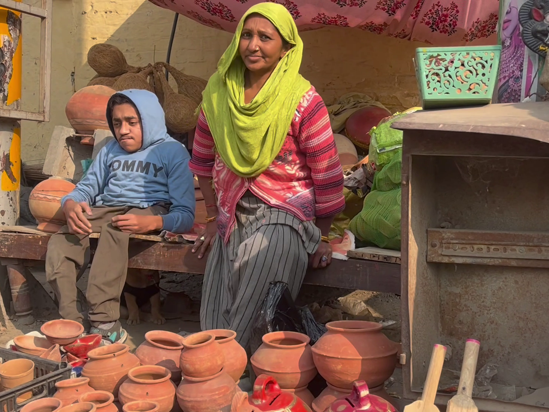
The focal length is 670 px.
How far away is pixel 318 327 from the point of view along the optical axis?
3.10 metres

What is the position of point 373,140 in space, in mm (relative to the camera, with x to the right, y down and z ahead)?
(615, -406, 4163)

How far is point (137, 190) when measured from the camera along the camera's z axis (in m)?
4.19

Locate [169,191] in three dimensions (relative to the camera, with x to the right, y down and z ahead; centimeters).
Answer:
(-67, -9, 422)

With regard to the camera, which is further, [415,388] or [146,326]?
[146,326]

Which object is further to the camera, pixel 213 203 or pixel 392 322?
pixel 213 203

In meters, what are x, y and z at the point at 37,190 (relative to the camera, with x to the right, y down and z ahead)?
(-1.55, -0.10, 4.35)

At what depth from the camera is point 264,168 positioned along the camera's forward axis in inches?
133

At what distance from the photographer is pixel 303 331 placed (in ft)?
10.0

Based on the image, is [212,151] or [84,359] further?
[212,151]

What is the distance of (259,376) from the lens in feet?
7.54

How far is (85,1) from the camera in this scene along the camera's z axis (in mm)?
7234

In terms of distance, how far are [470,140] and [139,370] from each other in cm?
152

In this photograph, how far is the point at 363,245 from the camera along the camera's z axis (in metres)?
3.92

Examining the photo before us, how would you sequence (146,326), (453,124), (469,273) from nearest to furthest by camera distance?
(453,124) < (469,273) < (146,326)

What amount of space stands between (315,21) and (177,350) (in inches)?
123

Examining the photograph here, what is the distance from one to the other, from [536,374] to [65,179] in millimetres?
3450

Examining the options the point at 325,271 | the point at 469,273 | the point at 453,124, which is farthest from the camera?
the point at 325,271

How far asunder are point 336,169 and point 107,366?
1497 mm

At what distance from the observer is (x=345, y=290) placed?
177 inches

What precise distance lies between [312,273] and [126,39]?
4.49 metres

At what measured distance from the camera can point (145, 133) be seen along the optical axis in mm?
4298

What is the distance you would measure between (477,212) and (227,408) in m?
1.30
